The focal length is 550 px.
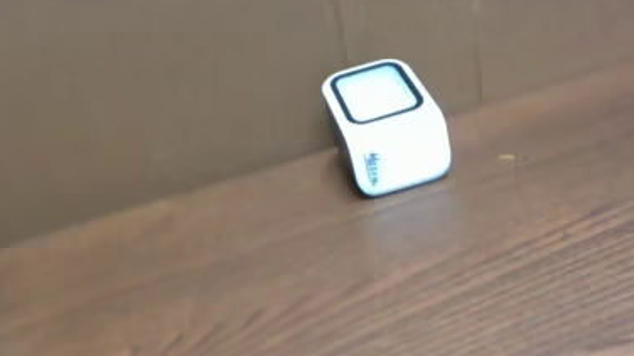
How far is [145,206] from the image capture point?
60.5 centimetres

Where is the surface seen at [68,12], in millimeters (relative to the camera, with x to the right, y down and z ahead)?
(-251, -166, 546)

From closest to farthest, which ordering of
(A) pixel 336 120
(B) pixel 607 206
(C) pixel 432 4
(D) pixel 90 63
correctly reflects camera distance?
(B) pixel 607 206 → (A) pixel 336 120 → (D) pixel 90 63 → (C) pixel 432 4

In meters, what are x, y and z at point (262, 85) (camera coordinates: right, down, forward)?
(-0.062, -0.100, 0.610)

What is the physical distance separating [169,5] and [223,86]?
0.098m

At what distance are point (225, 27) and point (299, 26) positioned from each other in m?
0.078

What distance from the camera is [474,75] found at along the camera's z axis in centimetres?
65.0

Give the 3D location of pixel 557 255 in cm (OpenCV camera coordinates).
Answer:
(16.3, 5.4, 38.4)

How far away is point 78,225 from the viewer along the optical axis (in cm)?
60.4

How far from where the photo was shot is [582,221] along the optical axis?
0.414 meters

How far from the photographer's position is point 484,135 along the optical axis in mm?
582

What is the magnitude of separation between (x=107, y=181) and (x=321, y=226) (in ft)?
0.940

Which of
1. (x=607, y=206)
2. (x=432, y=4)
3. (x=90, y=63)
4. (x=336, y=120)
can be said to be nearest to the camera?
(x=607, y=206)

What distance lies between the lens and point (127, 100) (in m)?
0.590

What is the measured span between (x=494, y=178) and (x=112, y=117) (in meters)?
0.399

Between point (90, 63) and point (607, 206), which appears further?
point (90, 63)

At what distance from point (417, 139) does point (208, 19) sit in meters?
0.250

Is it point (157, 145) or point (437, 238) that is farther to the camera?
point (157, 145)

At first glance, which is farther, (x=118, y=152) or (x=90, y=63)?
(x=118, y=152)

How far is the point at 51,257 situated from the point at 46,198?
0.103 metres

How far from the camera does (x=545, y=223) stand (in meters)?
0.422

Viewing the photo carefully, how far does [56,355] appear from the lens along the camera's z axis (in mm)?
394

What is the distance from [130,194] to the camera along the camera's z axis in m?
0.634
